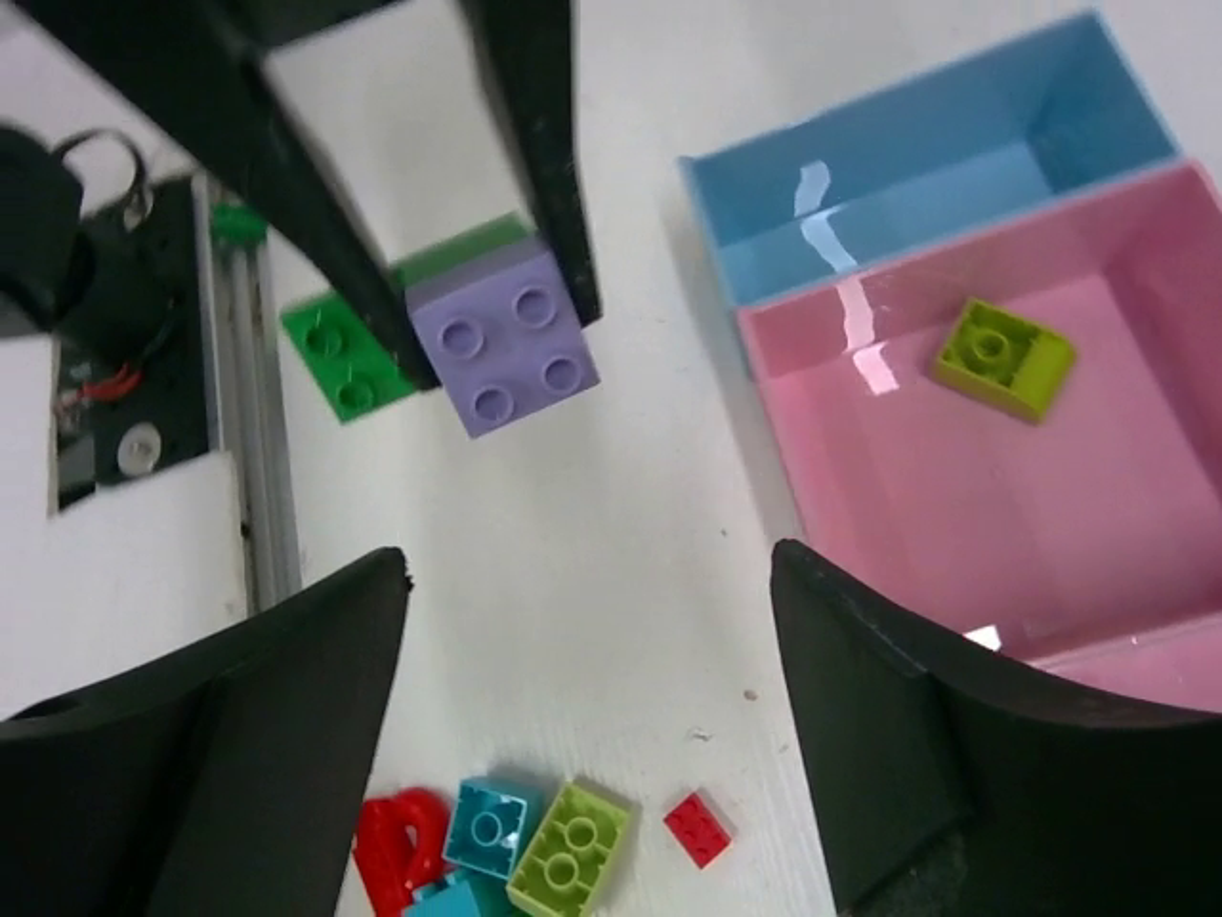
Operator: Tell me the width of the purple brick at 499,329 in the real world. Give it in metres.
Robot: Approx. 0.030 m
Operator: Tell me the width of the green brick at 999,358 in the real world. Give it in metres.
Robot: Approx. 0.047 m
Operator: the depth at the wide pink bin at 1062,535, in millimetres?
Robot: Approx. 300 mm
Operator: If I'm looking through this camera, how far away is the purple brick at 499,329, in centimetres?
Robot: Approx. 15.4 cm
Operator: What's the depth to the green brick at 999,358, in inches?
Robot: Approx. 12.0 in
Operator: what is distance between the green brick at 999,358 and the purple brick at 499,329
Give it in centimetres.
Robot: Approx. 23.4 cm
